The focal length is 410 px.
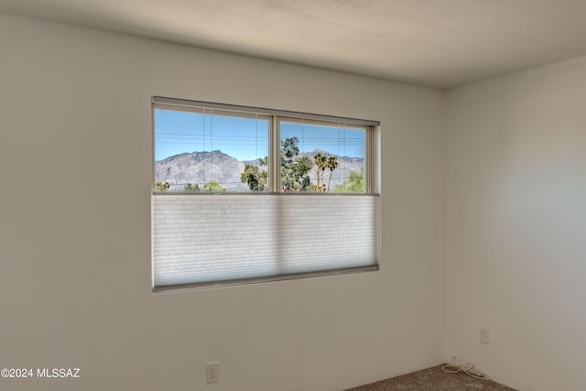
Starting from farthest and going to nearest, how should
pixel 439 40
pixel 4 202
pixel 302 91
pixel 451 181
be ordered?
1. pixel 451 181
2. pixel 302 91
3. pixel 439 40
4. pixel 4 202

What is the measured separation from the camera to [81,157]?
2.41 meters

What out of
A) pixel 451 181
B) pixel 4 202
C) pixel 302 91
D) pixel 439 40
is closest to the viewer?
pixel 4 202

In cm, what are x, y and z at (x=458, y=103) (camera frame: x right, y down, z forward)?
(152, -85, 380)

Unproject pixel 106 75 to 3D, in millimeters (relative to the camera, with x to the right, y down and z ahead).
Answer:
(-1121, -722, 2486)

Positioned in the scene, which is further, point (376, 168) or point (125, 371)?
point (376, 168)

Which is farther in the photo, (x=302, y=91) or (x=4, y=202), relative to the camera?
(x=302, y=91)

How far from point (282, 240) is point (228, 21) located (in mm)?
1558

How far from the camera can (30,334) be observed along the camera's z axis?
2277 mm

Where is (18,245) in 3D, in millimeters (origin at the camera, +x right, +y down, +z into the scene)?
(-1499, 275, 2260)

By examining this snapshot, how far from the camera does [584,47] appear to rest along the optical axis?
277cm

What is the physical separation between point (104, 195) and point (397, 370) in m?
2.78

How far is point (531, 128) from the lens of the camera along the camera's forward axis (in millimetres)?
3256

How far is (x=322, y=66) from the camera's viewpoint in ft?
10.5

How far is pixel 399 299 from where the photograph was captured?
3.63 meters

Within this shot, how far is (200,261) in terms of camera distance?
2793 millimetres

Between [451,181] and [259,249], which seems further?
[451,181]

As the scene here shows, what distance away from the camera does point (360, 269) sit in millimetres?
3441

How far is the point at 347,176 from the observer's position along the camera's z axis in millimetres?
3471

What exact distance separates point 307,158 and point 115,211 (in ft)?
4.81

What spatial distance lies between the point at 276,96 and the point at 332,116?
1.75 feet

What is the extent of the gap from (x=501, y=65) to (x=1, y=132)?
3.37 m

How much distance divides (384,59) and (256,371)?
2.43 meters
